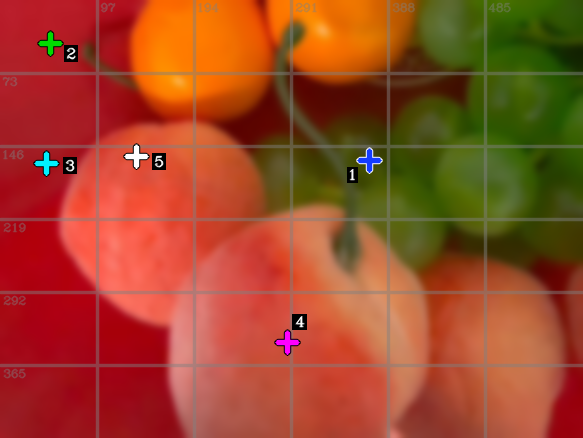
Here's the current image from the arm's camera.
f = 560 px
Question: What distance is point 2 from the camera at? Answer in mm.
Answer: 130 millimetres

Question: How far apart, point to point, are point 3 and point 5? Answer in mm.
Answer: 35 millimetres

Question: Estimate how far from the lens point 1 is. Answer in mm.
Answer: 122 millimetres

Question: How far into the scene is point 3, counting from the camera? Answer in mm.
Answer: 128 millimetres

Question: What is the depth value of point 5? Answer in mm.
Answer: 106 millimetres

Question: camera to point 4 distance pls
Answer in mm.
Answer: 79 millimetres

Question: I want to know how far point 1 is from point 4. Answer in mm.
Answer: 54 millimetres

